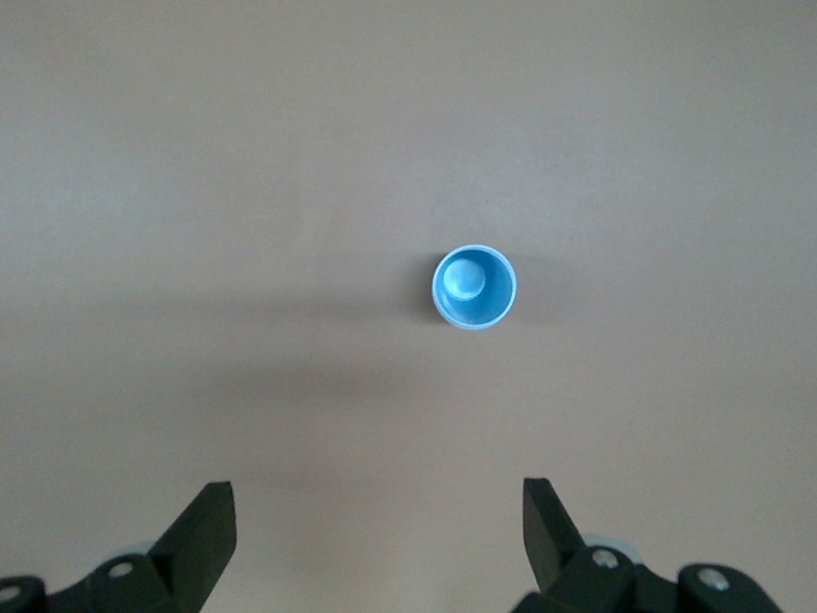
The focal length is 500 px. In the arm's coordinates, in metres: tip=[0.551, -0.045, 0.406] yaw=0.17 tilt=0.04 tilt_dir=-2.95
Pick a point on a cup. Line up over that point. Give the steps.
Cup: pixel (475, 277)
Going straight down, the gripper lands at: (413, 318)
Gap right in the image ≈ 0.072 m
Gap up in the image ≈ 0.047 m
Image right, in the arm's axes = (cos(yaw), sin(yaw)) = (cos(0.17), sin(0.17)) = (0.986, 0.169)
Image up, in the arm's axes = (-sin(yaw), cos(yaw)) = (-0.169, 0.986)
Move = gap right × image right + gap up × image up = 0.072 × (0.986, 0.169) + 0.047 × (-0.169, 0.986) = (0.063, 0.059) m
Goal = tip + move = (0.551, -0.045) + (0.063, 0.059) = (0.614, 0.014) m
Distance to move = √(0.063² + 0.059²) = 0.086 m
Lined up already (within 0.02 m)? 0.086 ≥ 0.02, so no
